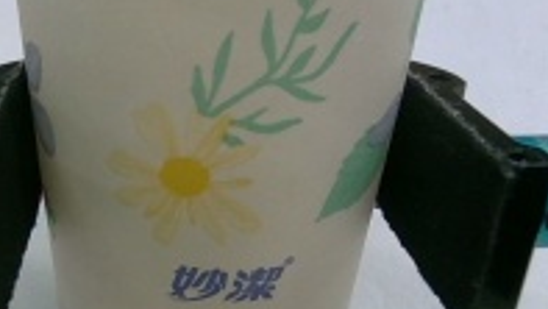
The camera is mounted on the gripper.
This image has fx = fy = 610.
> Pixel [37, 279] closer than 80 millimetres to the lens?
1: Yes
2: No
2
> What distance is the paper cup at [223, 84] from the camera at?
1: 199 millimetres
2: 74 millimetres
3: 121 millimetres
2
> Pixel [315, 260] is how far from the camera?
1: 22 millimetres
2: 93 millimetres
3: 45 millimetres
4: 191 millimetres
2
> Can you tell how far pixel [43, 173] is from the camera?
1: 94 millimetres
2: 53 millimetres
1
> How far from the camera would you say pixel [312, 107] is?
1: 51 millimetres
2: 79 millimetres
2
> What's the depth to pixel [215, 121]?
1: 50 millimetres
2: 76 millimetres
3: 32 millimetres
2
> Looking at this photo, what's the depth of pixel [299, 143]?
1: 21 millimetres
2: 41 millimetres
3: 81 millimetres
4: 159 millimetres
3
